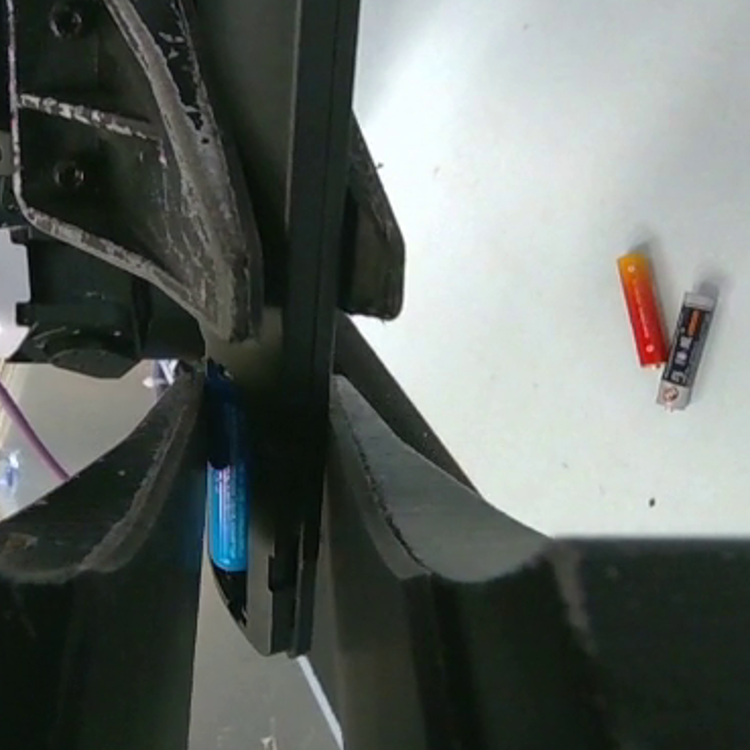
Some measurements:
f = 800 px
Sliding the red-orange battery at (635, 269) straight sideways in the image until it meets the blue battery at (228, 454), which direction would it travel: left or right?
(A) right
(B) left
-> (B)
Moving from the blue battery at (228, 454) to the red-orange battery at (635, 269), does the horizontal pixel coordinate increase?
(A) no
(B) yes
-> (B)
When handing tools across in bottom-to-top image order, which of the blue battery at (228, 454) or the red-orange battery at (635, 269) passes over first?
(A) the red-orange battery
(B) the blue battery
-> (B)
